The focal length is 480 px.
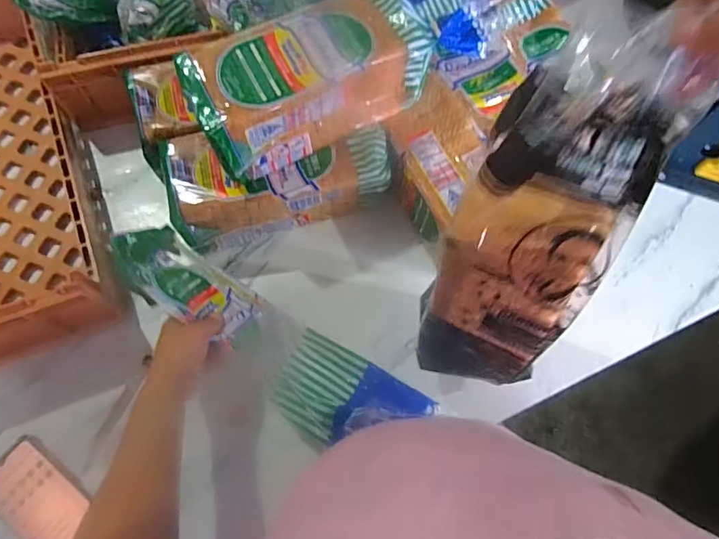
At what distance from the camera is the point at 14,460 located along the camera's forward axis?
53.5 cm

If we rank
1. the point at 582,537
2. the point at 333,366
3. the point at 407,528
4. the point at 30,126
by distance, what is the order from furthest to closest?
1. the point at 30,126
2. the point at 333,366
3. the point at 407,528
4. the point at 582,537

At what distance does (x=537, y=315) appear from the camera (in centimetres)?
38.8

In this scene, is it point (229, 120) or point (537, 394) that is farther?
point (537, 394)

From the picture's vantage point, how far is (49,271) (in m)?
0.628

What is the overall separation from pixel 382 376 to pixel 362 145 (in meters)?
0.281

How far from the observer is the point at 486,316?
1.383 ft

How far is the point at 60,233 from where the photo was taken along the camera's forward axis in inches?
25.23

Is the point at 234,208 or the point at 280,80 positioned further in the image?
the point at 234,208

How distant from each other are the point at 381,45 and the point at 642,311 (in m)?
0.488

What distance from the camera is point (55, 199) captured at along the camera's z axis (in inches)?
25.81

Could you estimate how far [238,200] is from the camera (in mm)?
568

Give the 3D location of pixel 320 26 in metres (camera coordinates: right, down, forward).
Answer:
(-0.044, -0.272, 0.529)

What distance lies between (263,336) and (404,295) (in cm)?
18.9

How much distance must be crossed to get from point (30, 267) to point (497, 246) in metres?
0.609

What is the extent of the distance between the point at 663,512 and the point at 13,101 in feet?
2.992

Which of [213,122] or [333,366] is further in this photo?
[333,366]

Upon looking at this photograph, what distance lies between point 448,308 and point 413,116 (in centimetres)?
29.4

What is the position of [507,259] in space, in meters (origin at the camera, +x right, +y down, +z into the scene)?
(0.110, -0.007, 0.356)

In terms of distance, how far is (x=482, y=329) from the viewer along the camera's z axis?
1.439ft

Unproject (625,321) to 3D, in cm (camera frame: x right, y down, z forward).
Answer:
(35.8, 7.0, 64.6)

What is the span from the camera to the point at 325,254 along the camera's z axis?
26.20 inches

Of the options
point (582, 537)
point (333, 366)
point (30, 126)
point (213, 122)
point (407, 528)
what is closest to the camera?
point (582, 537)
